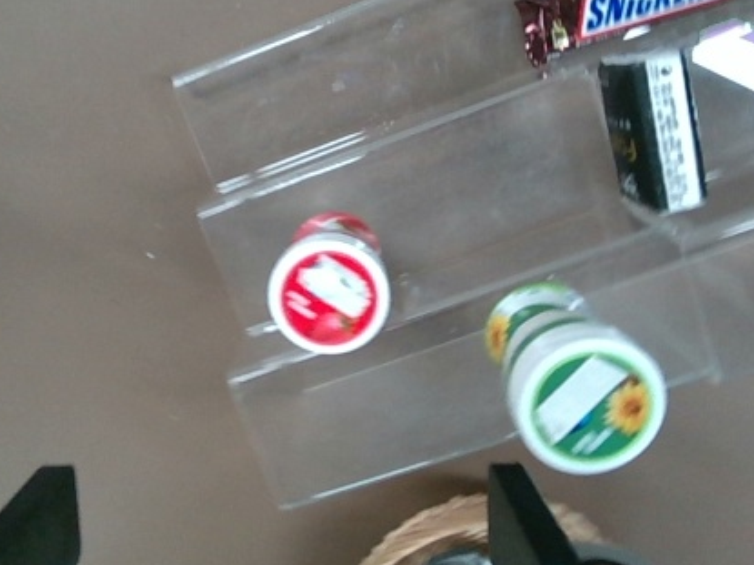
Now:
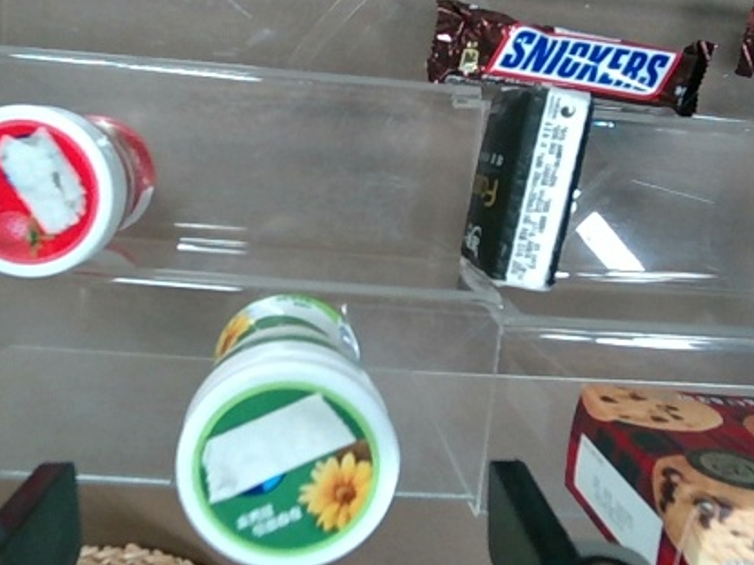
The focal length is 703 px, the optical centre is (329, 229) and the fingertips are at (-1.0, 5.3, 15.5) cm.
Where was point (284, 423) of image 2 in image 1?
[579, 381]
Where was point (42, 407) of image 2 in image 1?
[384, 427]
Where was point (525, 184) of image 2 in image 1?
[656, 136]
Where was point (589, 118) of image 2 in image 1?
[684, 64]
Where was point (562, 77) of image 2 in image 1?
[641, 16]
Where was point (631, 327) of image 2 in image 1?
out of view
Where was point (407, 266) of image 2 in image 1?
[583, 221]
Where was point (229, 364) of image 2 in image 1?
[524, 359]
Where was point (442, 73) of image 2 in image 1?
[542, 56]
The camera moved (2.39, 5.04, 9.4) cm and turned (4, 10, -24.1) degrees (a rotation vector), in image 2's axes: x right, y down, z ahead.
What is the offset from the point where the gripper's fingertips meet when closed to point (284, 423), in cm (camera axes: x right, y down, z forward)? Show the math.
Same point in image 1: (579, 381)
Lens distortion: small
Without the rotation = (579, 381) rotated by (-4, -10, 24.1) degrees = (364, 489)
Parallax in x = 364 - 284 = 80 px
Pixels from centre = 364 - 329 = 35 px
Depth = (focal length * move right - pixels from centre * move ahead) / parallax = (703 * 2.39 - 35 * 9.4) / 80 = (1680.17 - 329) / 80 = 1351.17 / 80 = 16.9 cm
Right of the camera = (x - centre x) * depth / focal length = (284 - 329) * 16.9 / 703 = -1.1 cm
Down from the camera = (y - centre y) * depth / focal length = (423 - 229) * 16.9 / 703 = 4.7 cm
Offset = (right, down, depth) - fingertips = (-1.1, 4.7, 16.9) - (-1.0, 5.3, 15.5) = (-0.1, -0.6, 1.4) cm
Between the fingers? maybe
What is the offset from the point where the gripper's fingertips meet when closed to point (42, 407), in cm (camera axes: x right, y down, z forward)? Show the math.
Same point in image 1: (384, 427)
Lens distortion: small
Without the rotation = (384, 427) rotated by (-4, -10, 24.1) degrees = (165, 462)
Parallax in x = 165 - 42 = 123 px
Pixels from centre = 165 - 329 = -164 px
Depth = (focal length * move right - pixels from centre * move ahead) / parallax = (703 * 2.39 - (-164) * 9.4) / 123 = (1680.17 - (-1541.6)) / 123 = 3221.77 / 123 = 26.2 cm
Right of the camera = (x - centre x) * depth / focal length = (42 - 329) * 26.2 / 703 = -10.7 cm
Down from the camera = (y - centre y) * depth / focal length = (407 - 229) * 26.2 / 703 = 6.6 cm
Offset = (right, down, depth) - fingertips = (-10.7, 6.6, 26.2) - (-1.0, 5.3, 15.5) = (-9.7, 1.3, 10.7) cm
Between the fingers? no
